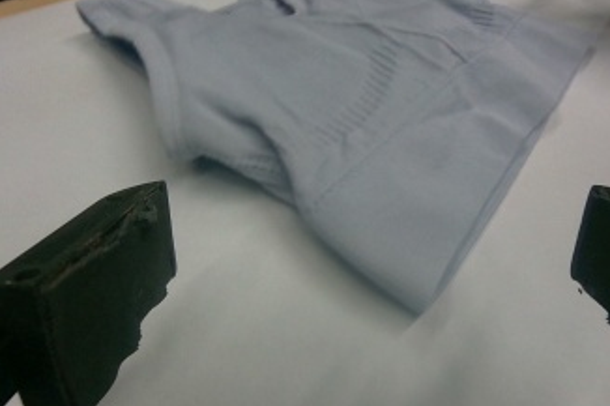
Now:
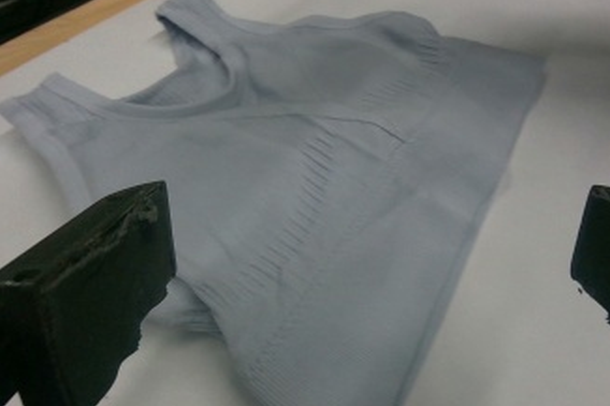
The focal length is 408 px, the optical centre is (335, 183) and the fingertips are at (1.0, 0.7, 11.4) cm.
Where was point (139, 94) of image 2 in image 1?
[210, 11]
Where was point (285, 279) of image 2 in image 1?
[350, 142]
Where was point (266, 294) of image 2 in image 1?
[332, 150]
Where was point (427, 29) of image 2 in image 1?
out of view
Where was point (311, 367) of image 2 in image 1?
[371, 217]
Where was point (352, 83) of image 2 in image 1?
[412, 23]
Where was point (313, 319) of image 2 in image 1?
[375, 178]
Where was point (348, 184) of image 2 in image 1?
[411, 83]
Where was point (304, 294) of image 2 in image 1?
[368, 156]
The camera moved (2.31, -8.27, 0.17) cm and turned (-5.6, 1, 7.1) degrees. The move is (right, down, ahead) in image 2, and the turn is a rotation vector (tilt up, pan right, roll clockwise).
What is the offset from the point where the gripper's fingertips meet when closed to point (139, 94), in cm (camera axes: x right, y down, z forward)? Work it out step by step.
Same point in image 1: (210, 11)
Lens distortion: small
Corrected for the turn = (210, 11) rotated by (5.6, -1, -7.1) degrees = (172, -21)
Shift in y = -21 − 94 = -115 px
Pixels from centre = -21 − 183 = -204 px
Depth = (focal length × move down − pixels from centre × move ahead) ÷ shift = (408 × (-8.27) − (-204) × 0.17) ÷ (-115) = (-3374.16 − (-34.68)) ÷ (-115) = -3339.48 ÷ (-115) = 29.0 cm
Right of the camera = (x − centre x) × depth ÷ focal length = (139 − 335) × 29.0 ÷ 408 = -13.9 cm
Down from the camera = (y − centre y) × depth ÷ focal length = (94 − 183) × 29.0 ÷ 408 = -6.3 cm
Offset = (right, down, depth) − fingertips = (-13.9, -6.3, 29.0) − (1.0, 0.7, 11.4) = (-14.9, -7.0, 17.6) cm
Would the fingertips close on that exact spot? no
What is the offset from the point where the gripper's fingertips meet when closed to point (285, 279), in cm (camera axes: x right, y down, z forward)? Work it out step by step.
Same point in image 1: (350, 142)
Lens distortion: small
Corrected for the turn = (350, 142) rotated by (5.6, -1, -7.1) degrees = (335, 100)
Shift in y = 100 − 279 = -179 px
Pixels from centre = 100 − 183 = -83 px
Depth = (focal length × move down − pixels from centre × move ahead) ÷ shift = (408 × (-8.27) − (-83) × 0.17) ÷ (-179) = (-3374.16 − (-14.11)) ÷ (-179) = -3360.05 ÷ (-179) = 18.8 cm
Right of the camera = (x − centre x) × depth ÷ focal length = (285 − 335) × 18.8 ÷ 408 = -2.3 cm
Down from the camera = (y − centre y) × depth ÷ focal length = (279 − 183) × 18.8 ÷ 408 = 4.4 cm
Offset = (right, down, depth) − fingertips = (-2.3, 4.4, 18.8) − (1.0, 0.7, 11.4) = (-3.3, 3.7, 7.4) cm
Would the fingertips close on that exact spot? no
